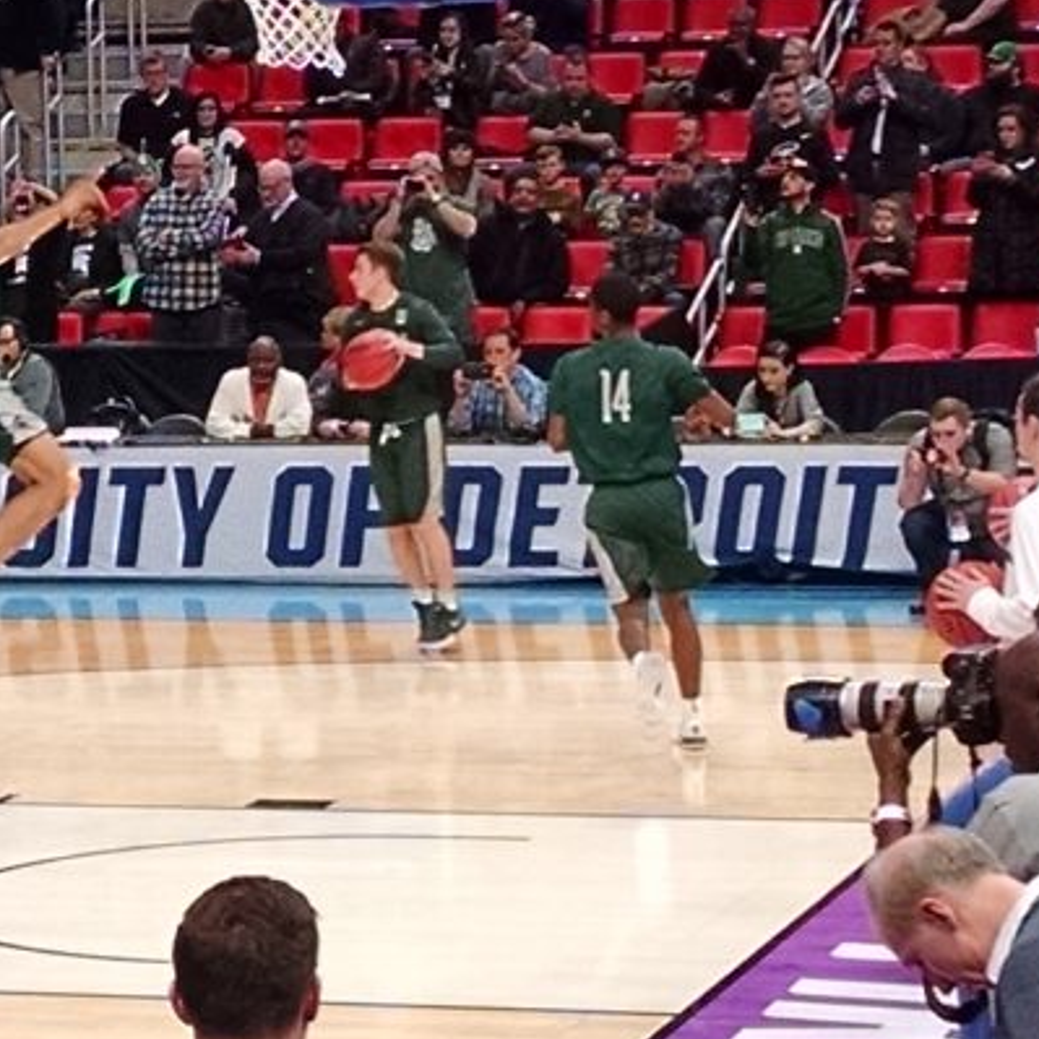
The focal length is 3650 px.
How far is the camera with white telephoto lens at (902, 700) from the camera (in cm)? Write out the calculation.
Edges: (783, 707), (994, 698)
Real size ≈ 37.0 cm
Apparent size = √((994 − 783)² + (707 − 698)²) = 211 px
Depth = focal length × real size ÷ apparent size = 3650 × 37.0 ÷ 211 = 640.0 cm
